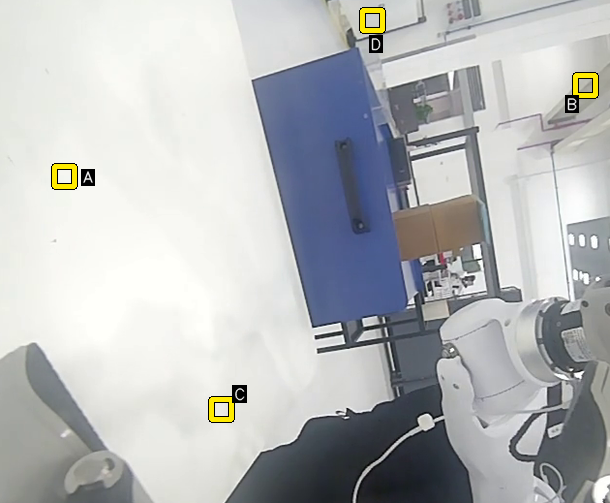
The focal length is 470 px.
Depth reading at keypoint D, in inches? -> 236.0 inches.
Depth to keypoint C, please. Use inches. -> 16.0 inches.
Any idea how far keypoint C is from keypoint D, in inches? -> 249.4 inches.
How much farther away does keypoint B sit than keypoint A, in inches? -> 259.8 inches.
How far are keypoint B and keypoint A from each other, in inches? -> 324.9 inches.
